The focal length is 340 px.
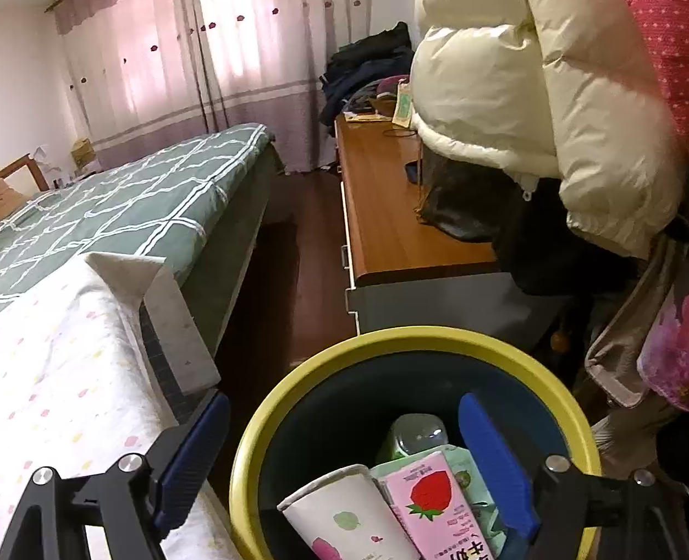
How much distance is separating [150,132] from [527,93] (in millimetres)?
3103

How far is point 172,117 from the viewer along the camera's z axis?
7.786 ft

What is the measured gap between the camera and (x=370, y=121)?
1.54 metres

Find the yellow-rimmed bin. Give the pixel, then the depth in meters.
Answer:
(259, 442), 0.193 meters

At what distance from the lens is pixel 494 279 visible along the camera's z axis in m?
0.54

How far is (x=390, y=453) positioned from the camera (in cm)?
26.4

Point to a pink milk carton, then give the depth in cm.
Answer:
(443, 525), 18.4 cm

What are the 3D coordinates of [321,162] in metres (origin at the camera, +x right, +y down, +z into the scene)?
(-0.189, -0.982, 2.696)

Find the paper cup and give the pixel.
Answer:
(355, 538)

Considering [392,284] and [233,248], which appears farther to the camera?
[233,248]

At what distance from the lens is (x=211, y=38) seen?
206.0cm

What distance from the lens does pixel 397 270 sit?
1.758ft

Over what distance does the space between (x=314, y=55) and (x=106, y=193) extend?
6.073 ft

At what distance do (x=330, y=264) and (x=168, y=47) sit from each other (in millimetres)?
2346

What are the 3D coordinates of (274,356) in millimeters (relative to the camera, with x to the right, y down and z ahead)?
(-272, 293, 1274)

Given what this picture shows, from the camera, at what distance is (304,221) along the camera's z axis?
2.11 m

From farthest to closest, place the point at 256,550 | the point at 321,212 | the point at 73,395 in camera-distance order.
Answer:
the point at 321,212 > the point at 73,395 > the point at 256,550

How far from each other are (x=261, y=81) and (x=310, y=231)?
4.599 ft

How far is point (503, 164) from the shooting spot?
236 millimetres

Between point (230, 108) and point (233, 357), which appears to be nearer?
point (233, 357)
